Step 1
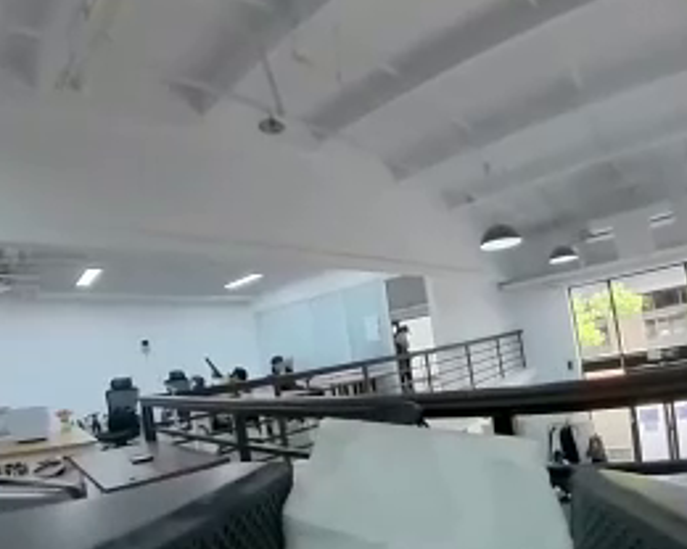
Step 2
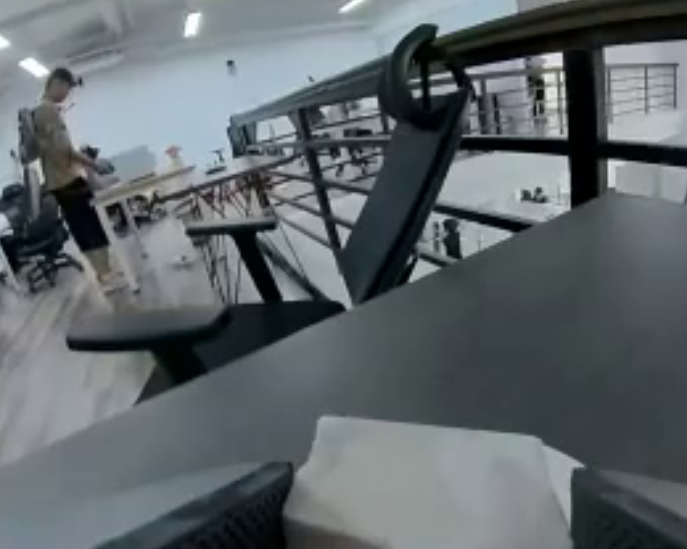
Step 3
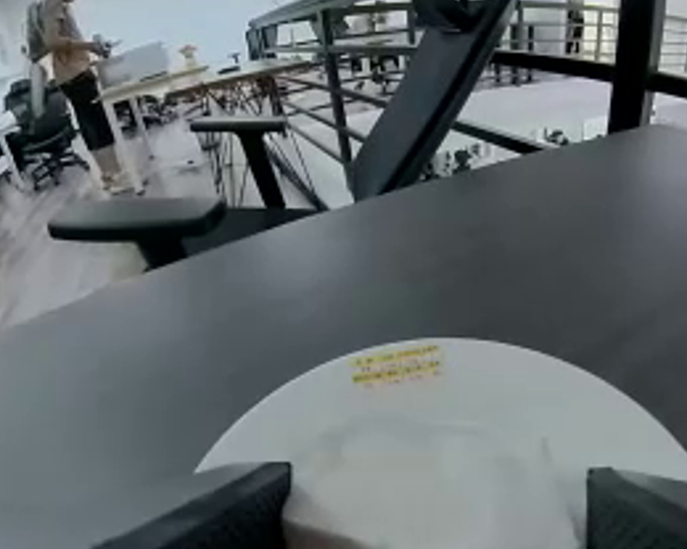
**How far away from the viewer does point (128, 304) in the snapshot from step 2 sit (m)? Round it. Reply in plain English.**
The picture puts point (128, 304) in the snapshot from step 2 at a depth of 2.9m.

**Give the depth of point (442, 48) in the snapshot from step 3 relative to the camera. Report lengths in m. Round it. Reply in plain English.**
The distance from the camera to point (442, 48) in the snapshot from step 3 is 0.6m.

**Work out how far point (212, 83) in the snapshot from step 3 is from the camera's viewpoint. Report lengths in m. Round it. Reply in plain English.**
Relative to the camera, point (212, 83) in the snapshot from step 3 sits at a depth of 1.6m.

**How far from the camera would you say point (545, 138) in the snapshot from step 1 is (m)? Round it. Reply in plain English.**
The z-distance from the camera to point (545, 138) in the snapshot from step 1 is 5.0m.

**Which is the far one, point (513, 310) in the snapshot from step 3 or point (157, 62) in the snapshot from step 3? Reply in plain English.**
Comparing point (157, 62) in the snapshot from step 3 and point (513, 310) in the snapshot from step 3, the more distant object is point (157, 62) in the snapshot from step 3.

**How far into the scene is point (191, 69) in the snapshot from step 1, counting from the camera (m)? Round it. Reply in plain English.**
From the lens, point (191, 69) in the snapshot from step 1 is about 3.5m away.

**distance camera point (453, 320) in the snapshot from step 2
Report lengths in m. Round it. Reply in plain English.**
The distance between the lens and point (453, 320) in the snapshot from step 2 is 0.3m.

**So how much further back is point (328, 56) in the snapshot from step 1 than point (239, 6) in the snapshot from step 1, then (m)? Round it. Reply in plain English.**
Depth-wise, point (328, 56) in the snapshot from step 1 exceeds point (239, 6) in the snapshot from step 1 by 0.8m.

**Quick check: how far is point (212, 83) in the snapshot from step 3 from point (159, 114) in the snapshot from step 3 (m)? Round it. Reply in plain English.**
Point (212, 83) in the snapshot from step 3 and point (159, 114) in the snapshot from step 3 sit about 5.2m from each other.

